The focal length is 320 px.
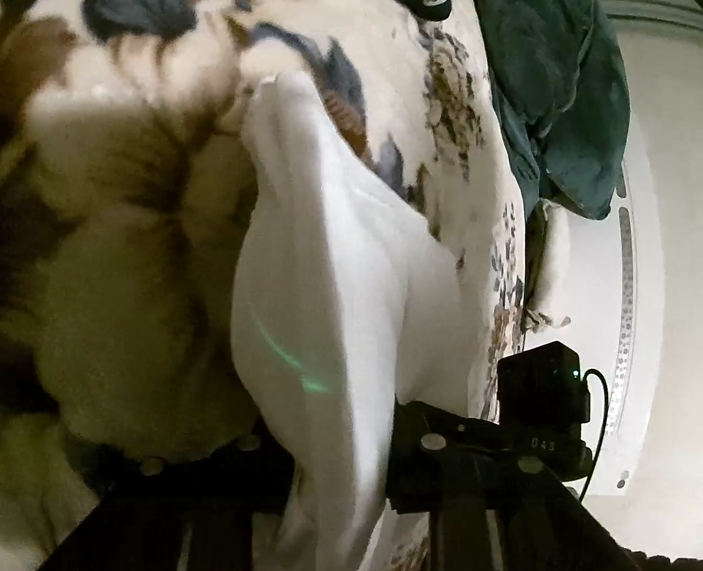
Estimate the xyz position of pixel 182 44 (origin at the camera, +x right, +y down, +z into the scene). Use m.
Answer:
(-0.056, -0.083, 0.074)

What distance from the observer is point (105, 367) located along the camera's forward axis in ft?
0.222

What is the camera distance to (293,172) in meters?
0.074

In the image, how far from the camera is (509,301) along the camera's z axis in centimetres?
50.6

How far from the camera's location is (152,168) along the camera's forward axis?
0.077 m

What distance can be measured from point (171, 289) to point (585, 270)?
964mm

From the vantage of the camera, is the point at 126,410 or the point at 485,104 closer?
the point at 126,410

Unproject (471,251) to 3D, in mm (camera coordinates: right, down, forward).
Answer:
(128, -36, 324)

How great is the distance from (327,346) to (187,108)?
0.086m

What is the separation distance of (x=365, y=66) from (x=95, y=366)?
0.658ft

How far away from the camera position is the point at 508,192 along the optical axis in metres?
0.485

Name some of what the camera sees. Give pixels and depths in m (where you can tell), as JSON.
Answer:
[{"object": "white wall", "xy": [675, 254]}, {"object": "dark green blanket", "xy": [555, 76], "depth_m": 0.421}, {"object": "bed", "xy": [89, 233], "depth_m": 0.064}, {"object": "white garment", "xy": [335, 265]}]

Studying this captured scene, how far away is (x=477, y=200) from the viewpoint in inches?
13.37

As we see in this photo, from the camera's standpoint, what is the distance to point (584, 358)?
27.10 inches

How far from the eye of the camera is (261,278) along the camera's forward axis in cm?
8.1

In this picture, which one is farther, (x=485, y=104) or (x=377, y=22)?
(x=485, y=104)

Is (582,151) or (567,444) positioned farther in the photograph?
(582,151)

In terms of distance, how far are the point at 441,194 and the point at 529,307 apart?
0.511 metres
